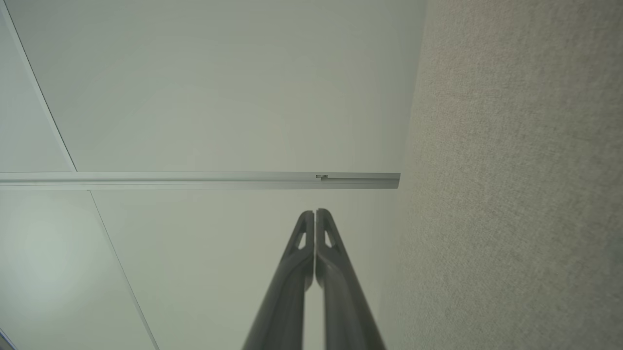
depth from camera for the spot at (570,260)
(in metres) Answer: Roughly 0.121 metres from the viewpoint.
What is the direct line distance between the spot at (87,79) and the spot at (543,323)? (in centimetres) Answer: The distance is about 97.2 centimetres.
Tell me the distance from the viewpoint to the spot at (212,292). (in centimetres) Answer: 93.5 centimetres from the camera.
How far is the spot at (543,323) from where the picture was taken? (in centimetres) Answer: About 13.4 centimetres from the camera.
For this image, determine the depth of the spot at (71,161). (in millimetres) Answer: 717 millimetres from the camera.
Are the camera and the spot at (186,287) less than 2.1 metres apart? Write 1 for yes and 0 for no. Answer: 1
